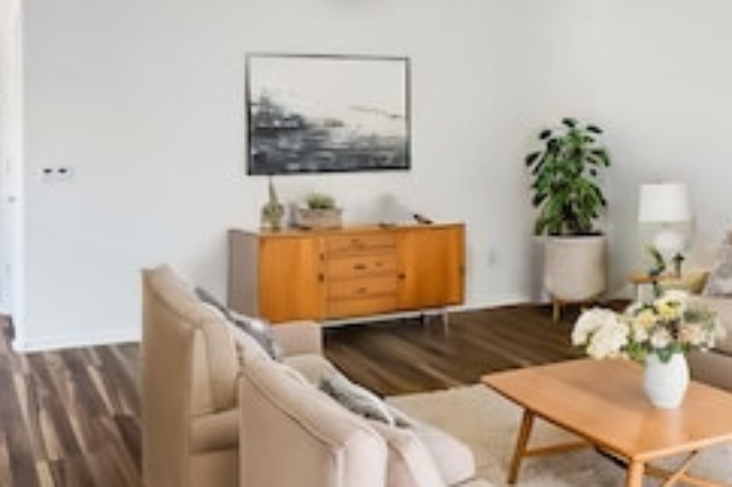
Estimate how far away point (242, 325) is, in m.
3.02
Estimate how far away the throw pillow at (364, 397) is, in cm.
232.4
